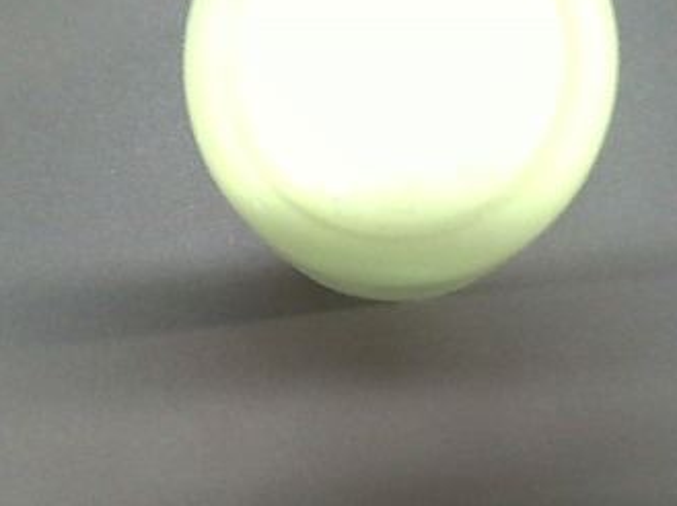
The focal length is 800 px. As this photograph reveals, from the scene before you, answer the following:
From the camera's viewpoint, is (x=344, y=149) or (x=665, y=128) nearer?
(x=344, y=149)

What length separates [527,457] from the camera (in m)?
0.186

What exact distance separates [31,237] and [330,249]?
0.362ft

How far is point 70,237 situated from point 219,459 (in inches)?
2.48

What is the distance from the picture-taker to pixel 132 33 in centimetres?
18.7

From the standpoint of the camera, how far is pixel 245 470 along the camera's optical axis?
19.0cm

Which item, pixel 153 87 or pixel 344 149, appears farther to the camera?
pixel 153 87

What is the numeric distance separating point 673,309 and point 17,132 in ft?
0.515

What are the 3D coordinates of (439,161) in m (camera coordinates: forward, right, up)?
(0.102, 0.013, 0.011)

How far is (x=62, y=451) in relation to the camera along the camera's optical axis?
0.630 ft

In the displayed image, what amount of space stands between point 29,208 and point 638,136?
14.1 cm

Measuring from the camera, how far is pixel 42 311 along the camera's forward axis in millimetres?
191

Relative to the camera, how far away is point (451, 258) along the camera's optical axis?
0.105m

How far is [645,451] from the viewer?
0.184 metres

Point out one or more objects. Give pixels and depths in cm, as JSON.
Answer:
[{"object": "yellow cup", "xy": [402, 66], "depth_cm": 10.1}]

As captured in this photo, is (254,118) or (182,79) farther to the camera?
(182,79)

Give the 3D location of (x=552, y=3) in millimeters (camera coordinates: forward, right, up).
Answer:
(101, 26, 30)

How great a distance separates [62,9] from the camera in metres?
0.188
